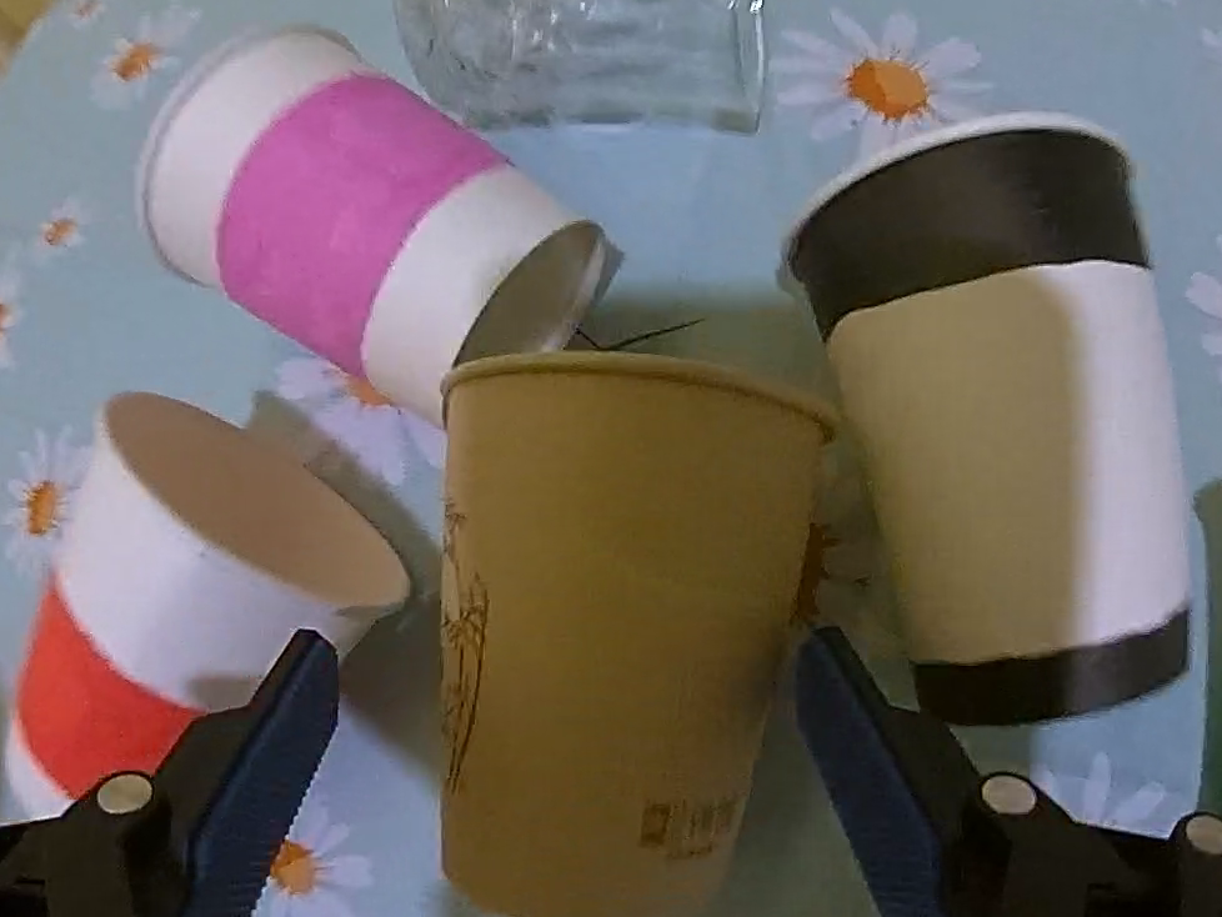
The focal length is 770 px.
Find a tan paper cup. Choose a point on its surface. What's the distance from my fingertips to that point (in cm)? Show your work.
Where the fingertips would meet: pixel (566, 661), depth ≈ 12.9 cm
Tan paper cup: pixel (629, 507), depth ≈ 10.1 cm
Ahead = object depth − fingertip depth = 10.1 − 12.9 = -2.8 cm
Right of the fingertips ≈ 0.8 cm
Down from the fingertips ≈ -2.9 cm
Total distance = √(ahead² + right² + down²) = √((-2.8)² + 0.8² + (-2.9)²) = 4.1 cm
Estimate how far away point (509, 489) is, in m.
0.107
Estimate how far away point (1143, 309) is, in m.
0.094
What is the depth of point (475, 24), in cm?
15.8
